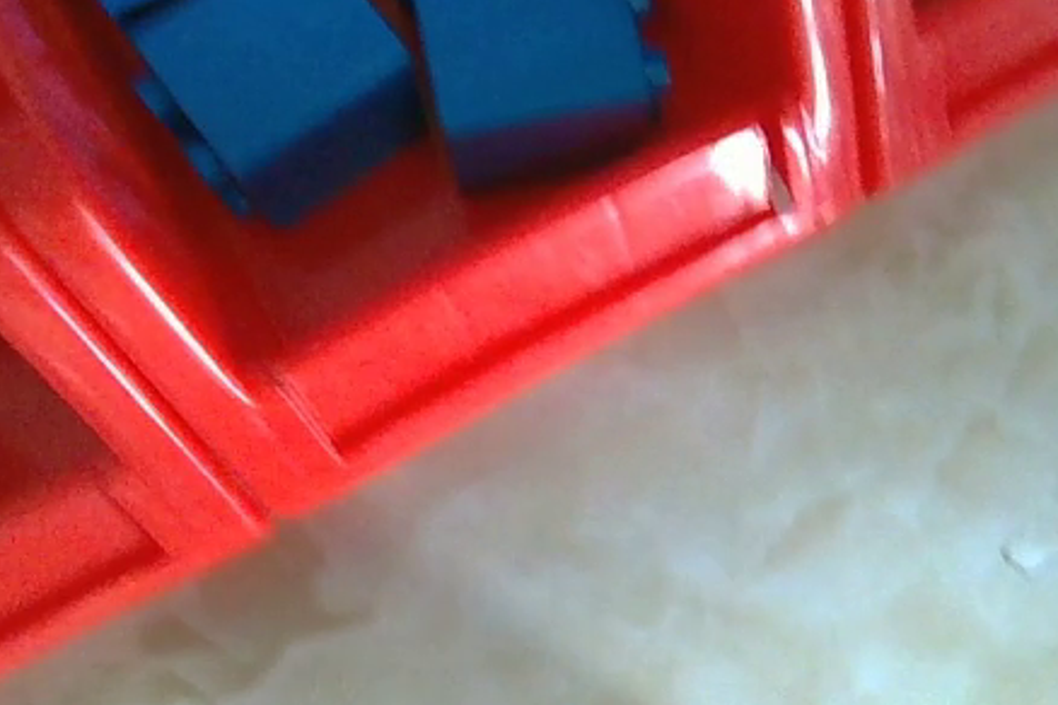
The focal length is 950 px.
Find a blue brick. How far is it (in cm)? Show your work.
Location: (286, 85)
Edge pixels: (187, 144), (378, 12)
Apparent size = sqrt((378 - 187)**2 + (144 - 12)**2) = 232 px
Actual size ~ 4.2 cm
Distance = focal length * actual size / apparent size = 950 * 4.2 / 232 = 17.2 cm
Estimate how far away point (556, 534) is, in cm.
19.3
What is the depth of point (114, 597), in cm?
15.8
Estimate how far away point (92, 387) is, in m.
0.132
